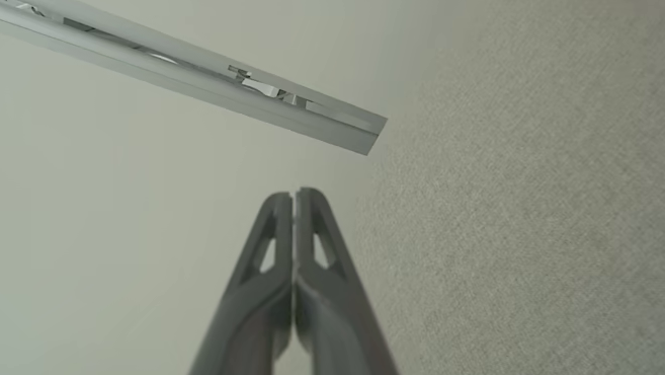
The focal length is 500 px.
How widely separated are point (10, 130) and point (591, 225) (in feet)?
2.691

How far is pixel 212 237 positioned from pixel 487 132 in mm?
699

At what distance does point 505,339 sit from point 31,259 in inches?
36.49

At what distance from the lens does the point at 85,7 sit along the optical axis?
659 millimetres

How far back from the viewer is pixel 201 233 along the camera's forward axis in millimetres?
898

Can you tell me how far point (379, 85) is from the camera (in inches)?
30.43

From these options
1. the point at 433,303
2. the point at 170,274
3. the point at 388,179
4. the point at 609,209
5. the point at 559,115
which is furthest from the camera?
the point at 170,274

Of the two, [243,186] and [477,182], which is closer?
[477,182]

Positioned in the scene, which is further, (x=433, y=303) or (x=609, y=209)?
(x=433, y=303)

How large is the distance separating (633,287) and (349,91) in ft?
2.054

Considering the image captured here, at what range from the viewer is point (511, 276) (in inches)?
9.27

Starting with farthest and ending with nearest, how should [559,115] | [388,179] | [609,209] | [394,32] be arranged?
1. [394,32]
2. [388,179]
3. [559,115]
4. [609,209]

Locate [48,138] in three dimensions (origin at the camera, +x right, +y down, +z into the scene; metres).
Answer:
(-0.455, -0.079, 0.758)

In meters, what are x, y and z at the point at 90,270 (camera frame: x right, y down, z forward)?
(-0.462, 0.157, 0.924)

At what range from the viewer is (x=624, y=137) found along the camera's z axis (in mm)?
203

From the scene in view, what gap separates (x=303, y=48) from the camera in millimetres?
726

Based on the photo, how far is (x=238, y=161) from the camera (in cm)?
81.7

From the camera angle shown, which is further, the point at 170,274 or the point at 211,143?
the point at 170,274

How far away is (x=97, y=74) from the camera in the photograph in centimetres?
70.8

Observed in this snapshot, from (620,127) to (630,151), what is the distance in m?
0.013

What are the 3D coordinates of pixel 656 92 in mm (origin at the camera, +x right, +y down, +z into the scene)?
(122, -36, 196)

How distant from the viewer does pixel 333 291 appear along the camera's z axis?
3.06 inches

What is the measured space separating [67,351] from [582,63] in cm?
114.4
